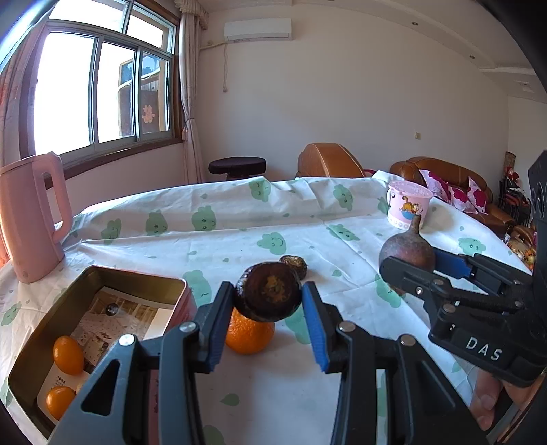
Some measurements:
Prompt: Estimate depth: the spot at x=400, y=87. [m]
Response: Close to 1.7 meters.

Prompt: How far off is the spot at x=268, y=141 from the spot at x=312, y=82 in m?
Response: 0.9 meters or so.

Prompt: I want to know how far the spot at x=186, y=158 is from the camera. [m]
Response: I'd estimate 2.1 meters.

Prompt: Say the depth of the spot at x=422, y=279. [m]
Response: Approximately 0.1 meters.

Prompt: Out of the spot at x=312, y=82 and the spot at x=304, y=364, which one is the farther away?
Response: Farther: the spot at x=312, y=82

